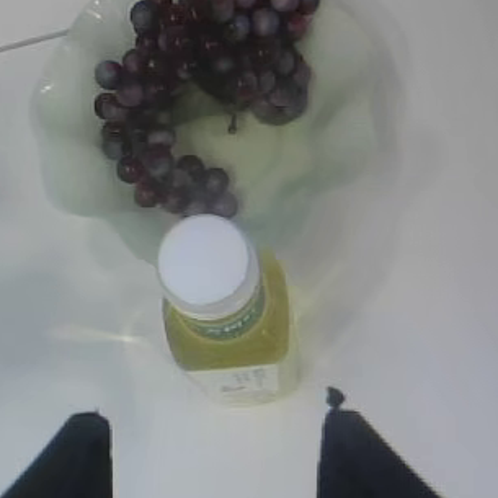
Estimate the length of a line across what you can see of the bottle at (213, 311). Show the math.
Actual span ≈ 6.0 cm
Edge pixels: (163, 320), (288, 300)
Span in pixels = √((288 - 163)² + (320 - 300)²) = 127 px
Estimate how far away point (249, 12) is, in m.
0.498
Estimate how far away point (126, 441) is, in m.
0.504
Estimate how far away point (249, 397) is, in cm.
46.9
